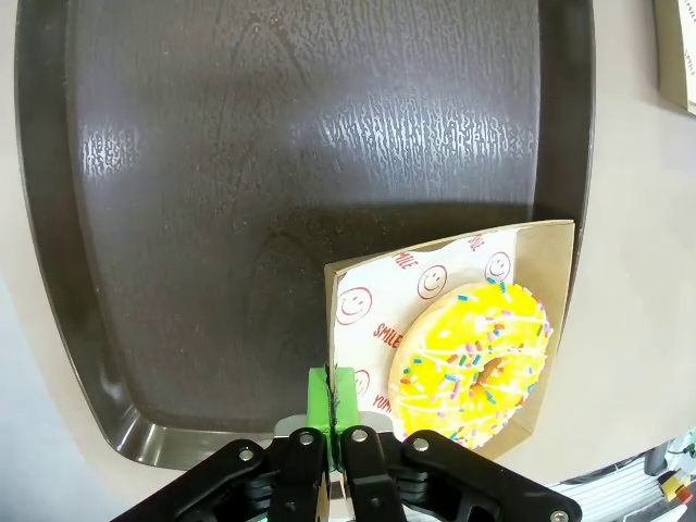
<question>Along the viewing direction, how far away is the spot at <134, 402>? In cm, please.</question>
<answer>I'd estimate 23.8 centimeters.</answer>
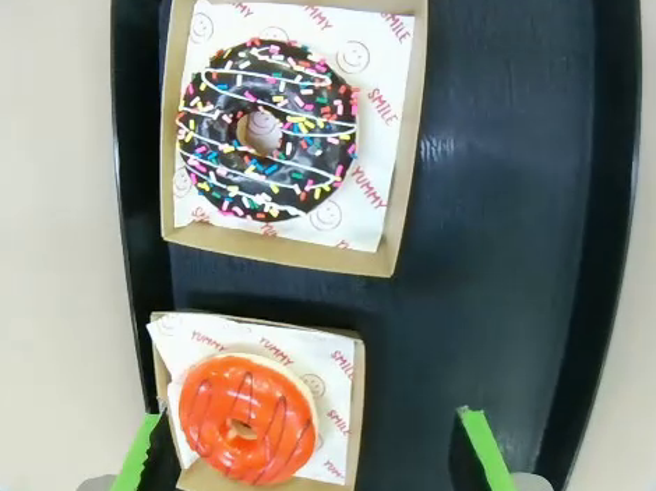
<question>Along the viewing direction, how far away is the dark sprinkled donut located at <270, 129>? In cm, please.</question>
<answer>I'd estimate 24.1 centimeters.</answer>
